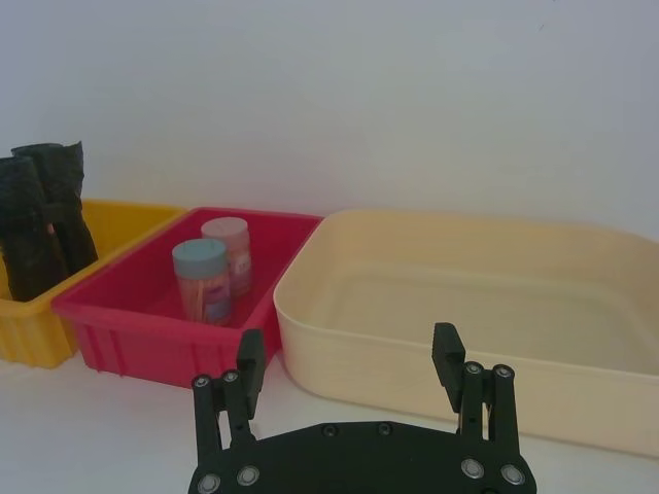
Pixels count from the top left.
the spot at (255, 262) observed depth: 51.1 centimeters
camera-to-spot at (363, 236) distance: 49.9 centimeters
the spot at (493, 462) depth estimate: 10.2 centimeters
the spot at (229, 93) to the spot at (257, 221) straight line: 16.5 centimeters
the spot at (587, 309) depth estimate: 43.3 centimeters
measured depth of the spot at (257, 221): 50.9 centimeters
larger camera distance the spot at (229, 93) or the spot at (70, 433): the spot at (229, 93)
